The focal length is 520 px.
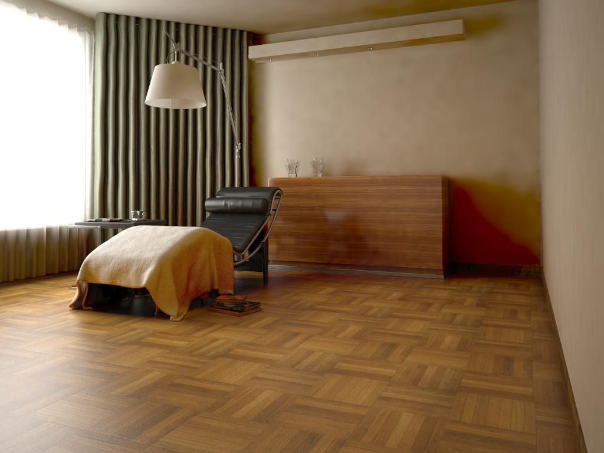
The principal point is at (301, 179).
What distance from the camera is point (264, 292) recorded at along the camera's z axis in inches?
153

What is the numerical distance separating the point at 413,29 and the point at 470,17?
21.5 inches

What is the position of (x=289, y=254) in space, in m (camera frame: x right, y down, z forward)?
(-0.12, 0.73, 5.04)

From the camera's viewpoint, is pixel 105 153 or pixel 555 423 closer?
pixel 555 423

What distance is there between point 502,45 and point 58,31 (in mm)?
4023

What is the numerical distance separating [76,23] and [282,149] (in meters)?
2.34

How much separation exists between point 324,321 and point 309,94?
3.00 m

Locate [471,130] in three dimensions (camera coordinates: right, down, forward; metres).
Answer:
(1.57, -0.45, 4.83)

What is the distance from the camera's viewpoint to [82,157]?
4.92 meters

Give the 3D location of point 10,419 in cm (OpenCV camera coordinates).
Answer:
(-96, 79, 171)

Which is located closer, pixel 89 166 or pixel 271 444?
pixel 271 444

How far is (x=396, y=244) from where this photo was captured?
4.63 metres

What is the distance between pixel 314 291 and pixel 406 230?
114 cm

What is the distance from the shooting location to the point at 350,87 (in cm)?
530

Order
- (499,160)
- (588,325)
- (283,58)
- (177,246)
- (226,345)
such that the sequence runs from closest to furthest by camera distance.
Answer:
(588,325) < (226,345) < (177,246) < (499,160) < (283,58)

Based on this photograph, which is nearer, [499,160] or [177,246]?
[177,246]

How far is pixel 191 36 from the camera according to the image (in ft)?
17.5

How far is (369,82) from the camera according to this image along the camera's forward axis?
17.1 feet

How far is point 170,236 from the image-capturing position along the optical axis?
337 centimetres

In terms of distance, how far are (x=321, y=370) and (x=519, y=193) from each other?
3.17 m

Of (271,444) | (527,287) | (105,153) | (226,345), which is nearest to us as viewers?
(271,444)

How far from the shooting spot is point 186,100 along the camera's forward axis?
162 inches

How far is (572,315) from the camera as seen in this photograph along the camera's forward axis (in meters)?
1.66
